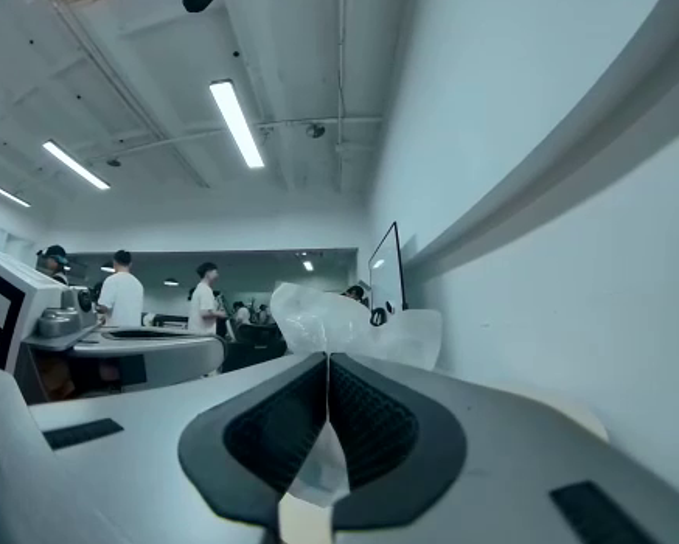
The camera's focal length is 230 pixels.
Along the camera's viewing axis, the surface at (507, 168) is 2.0 ft out.
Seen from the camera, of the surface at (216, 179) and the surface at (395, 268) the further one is the surface at (216, 179).
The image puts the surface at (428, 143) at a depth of 3.9 ft.
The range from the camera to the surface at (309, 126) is 6.7 ft.
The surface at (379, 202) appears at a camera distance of 8.6 ft.
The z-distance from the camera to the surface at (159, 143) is 6.6 ft.
